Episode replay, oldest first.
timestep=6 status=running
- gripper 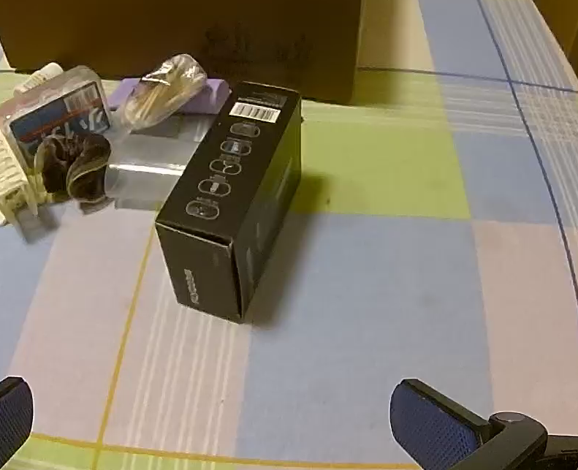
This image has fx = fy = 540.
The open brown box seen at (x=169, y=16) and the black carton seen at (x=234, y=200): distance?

It comes to 21.5 cm.

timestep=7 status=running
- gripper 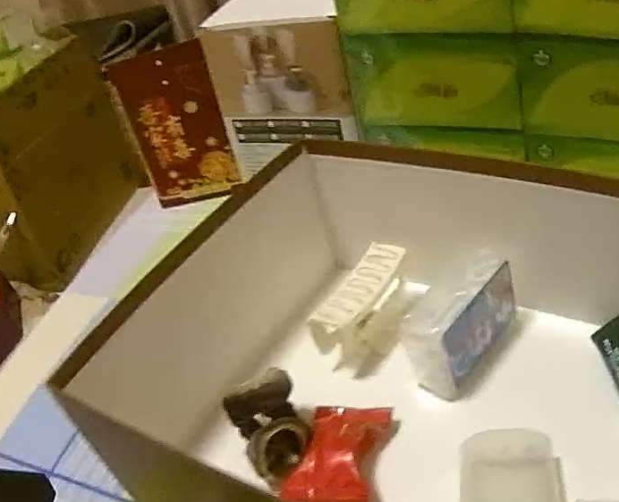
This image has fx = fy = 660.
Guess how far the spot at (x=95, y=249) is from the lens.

Maybe 138.2 cm.

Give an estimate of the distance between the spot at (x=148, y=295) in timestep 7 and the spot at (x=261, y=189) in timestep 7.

11.1 cm

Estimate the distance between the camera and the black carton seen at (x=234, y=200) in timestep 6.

It's about 28.1 cm away.

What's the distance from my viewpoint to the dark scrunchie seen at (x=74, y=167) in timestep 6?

35.8 cm, roughly.

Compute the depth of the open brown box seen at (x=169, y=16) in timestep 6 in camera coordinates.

About 41.0 cm.

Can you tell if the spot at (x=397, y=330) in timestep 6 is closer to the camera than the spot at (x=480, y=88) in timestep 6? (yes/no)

Yes

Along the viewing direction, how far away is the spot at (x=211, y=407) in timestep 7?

43.4 cm or so.

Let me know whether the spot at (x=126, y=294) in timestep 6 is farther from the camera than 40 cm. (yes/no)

No

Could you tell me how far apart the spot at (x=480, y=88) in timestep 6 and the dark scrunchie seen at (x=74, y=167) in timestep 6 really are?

Around 35.9 cm.

